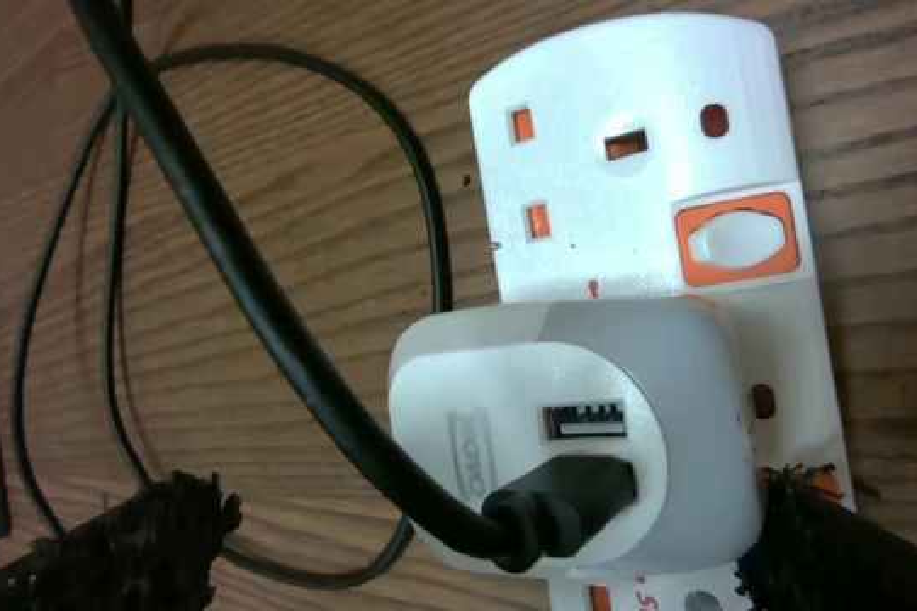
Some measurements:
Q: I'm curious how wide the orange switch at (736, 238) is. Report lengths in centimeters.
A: 1.5 centimeters
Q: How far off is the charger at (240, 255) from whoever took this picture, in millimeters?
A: 57 millimeters
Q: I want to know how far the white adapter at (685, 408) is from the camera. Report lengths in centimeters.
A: 8.0 centimeters
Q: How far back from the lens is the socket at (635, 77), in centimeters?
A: 11.0 centimeters
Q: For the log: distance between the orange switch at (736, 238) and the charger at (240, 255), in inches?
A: 3.4 inches
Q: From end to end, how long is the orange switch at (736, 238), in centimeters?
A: 2.2 centimeters
